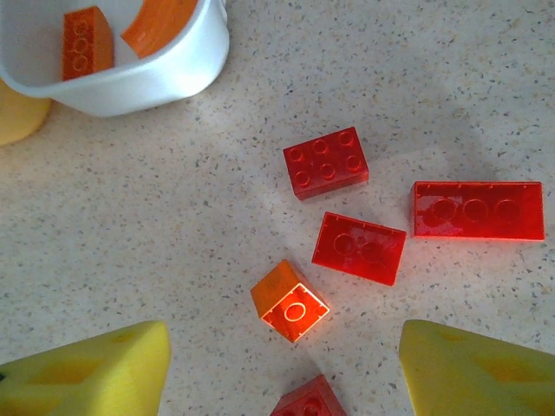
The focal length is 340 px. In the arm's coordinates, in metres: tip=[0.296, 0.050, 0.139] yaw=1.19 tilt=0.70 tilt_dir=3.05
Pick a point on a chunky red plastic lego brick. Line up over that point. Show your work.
Chunky red plastic lego brick: pixel (466, 210)
Where the gripper would land: (328, 307)
Offset right in the image ≈ 0.079 m
Offset up in the image ≈ 0.053 m
Image right, in the arm's axes = (cos(yaw), sin(yaw)) = (cos(1.19), sin(1.19)) = (0.372, 0.928)
Image up, in the arm's axes = (-sin(yaw), cos(yaw)) = (-0.928, 0.372)
Move = offset right · image right + offset up · image up = 0.079 · (0.372, 0.928) + 0.053 · (-0.928, 0.372) = (-0.020, 0.093) m
New position = tip + move = (0.296, 0.050) + (-0.020, 0.093) = (0.276, 0.143) m
Length of the move = √((-0.020)² + 0.093²) = 0.095 m
Lined up already (within 0.02 m)? 0.095 ≥ 0.02, so no
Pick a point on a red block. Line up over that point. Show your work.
Red block: pixel (326, 164)
Where the gripper would land: (328, 307)
Offset right in the image ≈ 0.004 m
Offset up in the image ≈ 0.085 m
Image right, in the arm's axes = (cos(yaw), sin(yaw)) = (cos(1.19), sin(1.19)) = (0.372, 0.928)
Image up, in the arm's axes = (-sin(yaw), cos(yaw)) = (-0.928, 0.372)
Move = offset right · image right + offset up · image up = 0.004 · (0.372, 0.928) + 0.085 · (-0.928, 0.372) = (-0.077, 0.035) m
New position = tip + move = (0.296, 0.050) + (-0.077, 0.035) = (0.219, 0.085) m
Length of the move = √((-0.077)² + 0.035²) = 0.085 m
Lined up already (within 0.02 m)? 0.085 ≥ 0.02, so no
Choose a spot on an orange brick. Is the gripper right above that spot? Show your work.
Orange brick: pixel (88, 34)
Where the gripper would land: (328, 307)
Offset right in the image ≈ -0.184 m
Offset up in the image ≈ 0.212 m
Image right, in the arm's axes = (cos(yaw), sin(yaw)) = (cos(1.19), sin(1.19)) = (0.372, 0.928)
Image up, in the arm's axes = (-sin(yaw), cos(yaw)) = (-0.928, 0.372)
Move = offset right · image right + offset up · image up = -0.184 · (0.372, 0.928) + 0.212 · (-0.928, 0.372) = (-0.265, -0.092) m
New position = tip + move = (0.296, 0.050) + (-0.265, -0.092) = (0.031, -0.042) m
Length of the move = √((-0.265)² + (-0.092)²) = 0.281 m
Lined up (within 0.02 m)? 0.281 ≥ 0.02, so no
